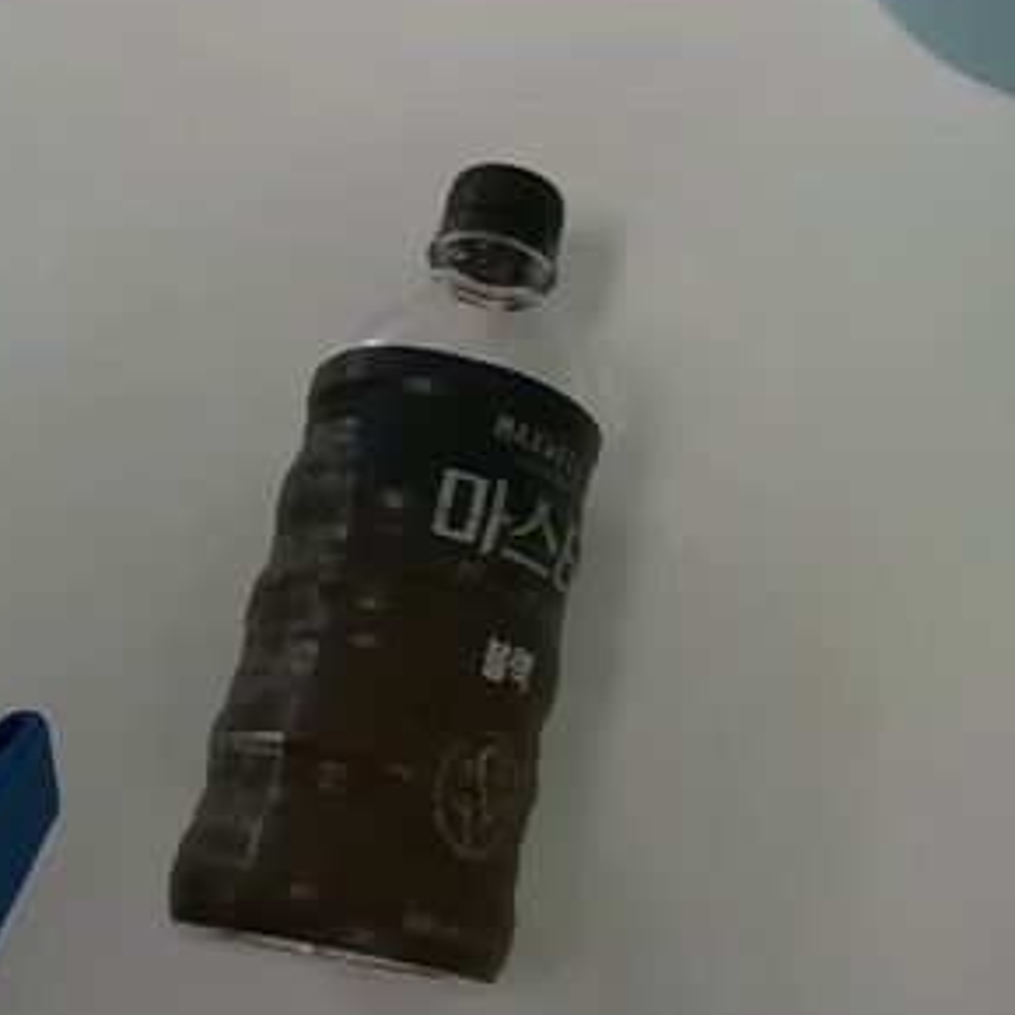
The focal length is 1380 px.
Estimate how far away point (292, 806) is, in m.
0.26
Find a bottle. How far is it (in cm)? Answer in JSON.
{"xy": [414, 624], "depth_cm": 26.9}
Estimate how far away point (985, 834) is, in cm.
30.2
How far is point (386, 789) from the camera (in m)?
0.26
